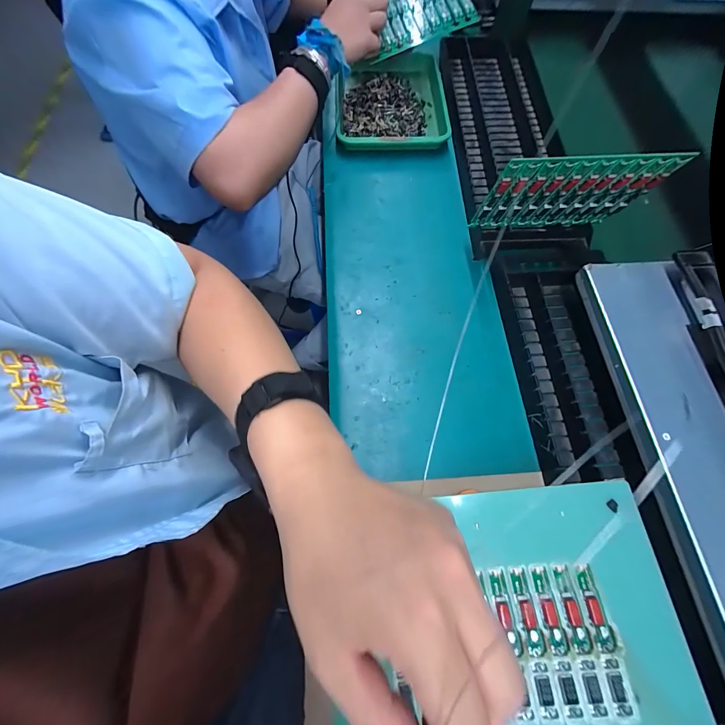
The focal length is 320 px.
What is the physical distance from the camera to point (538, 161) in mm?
284

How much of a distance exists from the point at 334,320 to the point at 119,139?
0.484 meters

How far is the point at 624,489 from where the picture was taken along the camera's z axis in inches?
10.59

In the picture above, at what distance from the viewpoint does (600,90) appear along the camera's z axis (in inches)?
26.36

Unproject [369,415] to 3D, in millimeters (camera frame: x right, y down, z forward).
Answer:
(7, 56, 341)

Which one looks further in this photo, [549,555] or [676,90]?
[676,90]

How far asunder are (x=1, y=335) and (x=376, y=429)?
0.897ft

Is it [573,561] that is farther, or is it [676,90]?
[676,90]

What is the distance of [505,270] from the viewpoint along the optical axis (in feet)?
1.191

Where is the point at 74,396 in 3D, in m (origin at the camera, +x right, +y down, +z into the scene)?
(-0.167, 0.020, 0.187)

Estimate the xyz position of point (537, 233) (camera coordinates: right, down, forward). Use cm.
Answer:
(21.3, -15.7, 39.4)

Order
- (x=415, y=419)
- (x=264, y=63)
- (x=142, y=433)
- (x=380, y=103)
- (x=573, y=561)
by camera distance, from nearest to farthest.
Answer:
(x=142, y=433) → (x=573, y=561) → (x=415, y=419) → (x=380, y=103) → (x=264, y=63)

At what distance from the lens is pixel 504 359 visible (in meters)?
0.368

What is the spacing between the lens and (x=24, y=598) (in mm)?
154

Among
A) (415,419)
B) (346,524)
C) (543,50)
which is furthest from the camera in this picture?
(543,50)

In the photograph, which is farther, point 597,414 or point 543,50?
point 543,50

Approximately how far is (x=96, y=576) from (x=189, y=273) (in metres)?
0.214

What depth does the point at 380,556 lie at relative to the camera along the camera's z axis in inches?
5.66

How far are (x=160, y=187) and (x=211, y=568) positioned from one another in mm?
639

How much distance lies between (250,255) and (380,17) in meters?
0.411

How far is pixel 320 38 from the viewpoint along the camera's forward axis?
0.393m

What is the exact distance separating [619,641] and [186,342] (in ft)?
1.322

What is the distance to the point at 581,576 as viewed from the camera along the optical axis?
10.04 inches
